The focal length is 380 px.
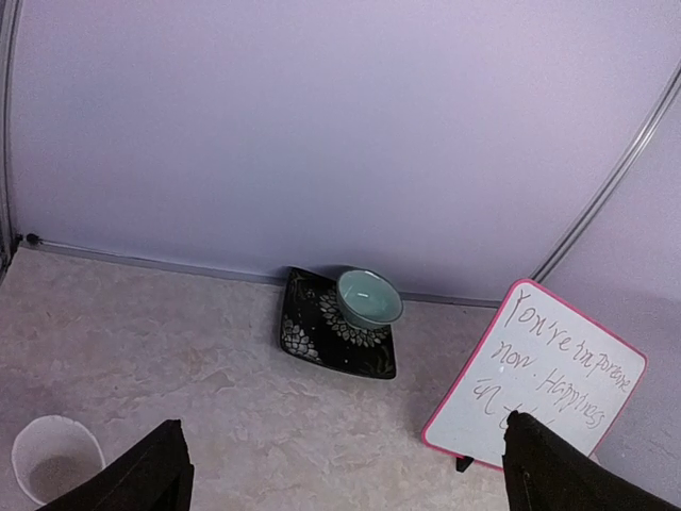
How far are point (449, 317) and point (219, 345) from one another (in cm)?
50.7

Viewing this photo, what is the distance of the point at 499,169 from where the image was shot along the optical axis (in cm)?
65.9

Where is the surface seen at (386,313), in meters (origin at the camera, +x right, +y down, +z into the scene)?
(0.076, 0.096, 0.624)

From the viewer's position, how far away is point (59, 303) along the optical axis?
0.41 meters

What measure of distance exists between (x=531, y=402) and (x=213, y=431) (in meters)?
0.45

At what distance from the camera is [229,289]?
0.59 metres

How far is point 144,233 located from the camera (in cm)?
53.8

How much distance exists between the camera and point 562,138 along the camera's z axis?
2.129 ft

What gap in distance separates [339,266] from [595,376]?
49.7 cm

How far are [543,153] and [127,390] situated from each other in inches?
31.82

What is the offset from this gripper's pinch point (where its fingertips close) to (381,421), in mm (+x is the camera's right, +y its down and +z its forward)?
(57, 192, 422)

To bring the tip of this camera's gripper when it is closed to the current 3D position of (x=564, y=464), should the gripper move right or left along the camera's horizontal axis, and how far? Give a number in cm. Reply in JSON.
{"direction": "right", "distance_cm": 4.8}

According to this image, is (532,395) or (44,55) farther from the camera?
(532,395)

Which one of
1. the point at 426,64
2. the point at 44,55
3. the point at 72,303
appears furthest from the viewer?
the point at 426,64

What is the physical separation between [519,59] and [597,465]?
62.4 centimetres

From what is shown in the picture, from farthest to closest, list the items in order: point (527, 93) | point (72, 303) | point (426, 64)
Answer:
point (527, 93) → point (426, 64) → point (72, 303)

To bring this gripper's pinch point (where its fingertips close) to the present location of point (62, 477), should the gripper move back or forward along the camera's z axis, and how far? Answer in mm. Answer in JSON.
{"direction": "forward", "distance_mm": 147}

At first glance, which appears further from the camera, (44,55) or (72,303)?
(72,303)

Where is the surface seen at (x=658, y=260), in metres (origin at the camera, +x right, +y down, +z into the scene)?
(0.738, 0.010, 0.659)

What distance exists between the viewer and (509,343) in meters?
0.47

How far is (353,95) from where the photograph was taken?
0.49m

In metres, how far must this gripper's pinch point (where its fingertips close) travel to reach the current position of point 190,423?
0.38

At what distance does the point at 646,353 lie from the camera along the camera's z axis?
25.65 inches

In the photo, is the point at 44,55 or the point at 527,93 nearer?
the point at 44,55

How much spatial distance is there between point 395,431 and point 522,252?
582mm

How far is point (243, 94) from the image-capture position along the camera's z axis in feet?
1.46

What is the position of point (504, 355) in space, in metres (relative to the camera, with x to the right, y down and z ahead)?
(0.225, 0.136, 0.474)
